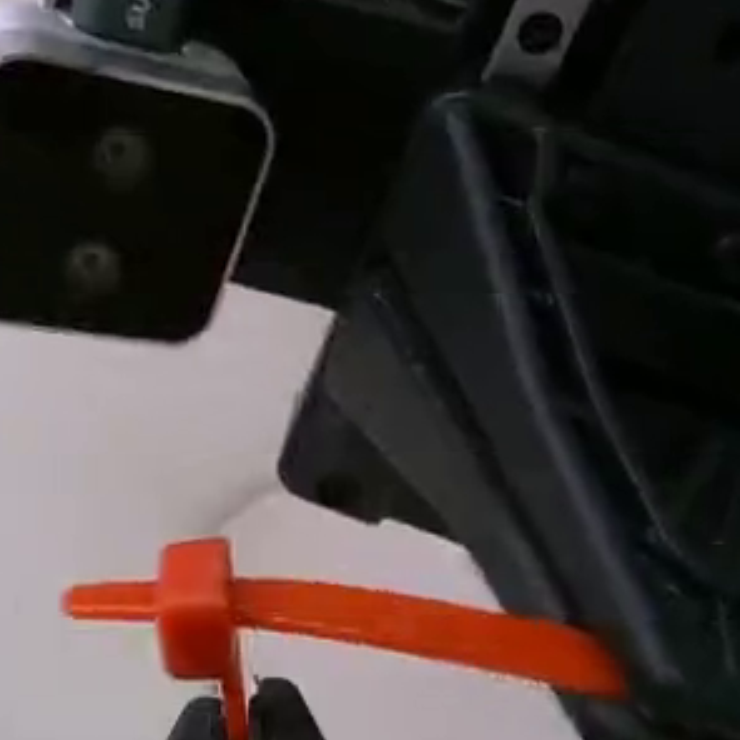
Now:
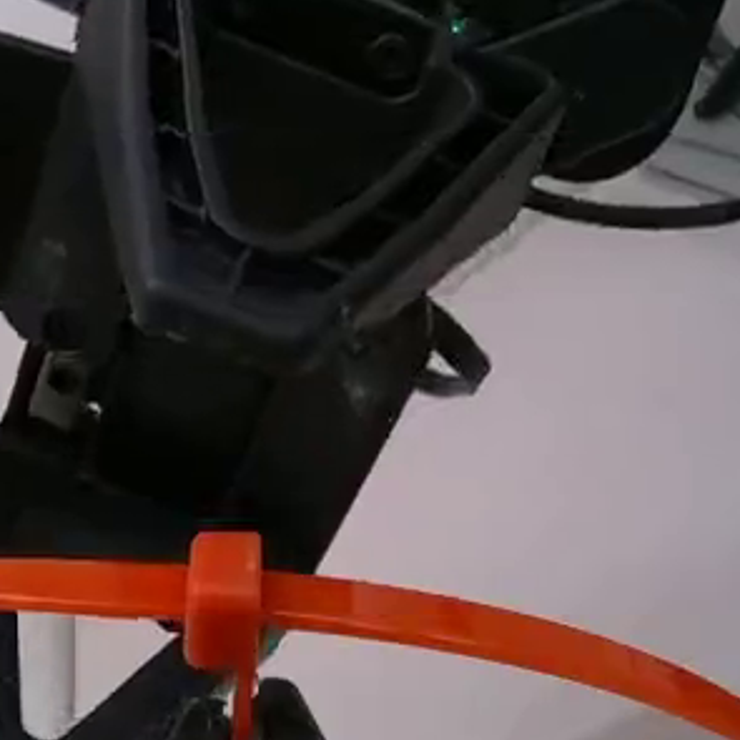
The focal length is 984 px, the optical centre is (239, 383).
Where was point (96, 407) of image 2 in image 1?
moved
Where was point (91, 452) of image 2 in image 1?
moved
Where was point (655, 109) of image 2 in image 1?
moved
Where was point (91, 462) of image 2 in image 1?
moved
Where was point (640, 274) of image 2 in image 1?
out of view
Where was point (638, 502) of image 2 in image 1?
out of view
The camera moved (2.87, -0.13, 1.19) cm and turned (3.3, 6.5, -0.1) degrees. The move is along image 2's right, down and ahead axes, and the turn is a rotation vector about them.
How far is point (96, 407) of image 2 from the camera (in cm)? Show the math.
In image 1: it moved, so can't triangulate
Estimated depth ≈ 18.6 cm
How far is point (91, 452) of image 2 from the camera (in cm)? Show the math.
In image 1: it moved, so can't triangulate
Estimated depth ≈ 18.5 cm
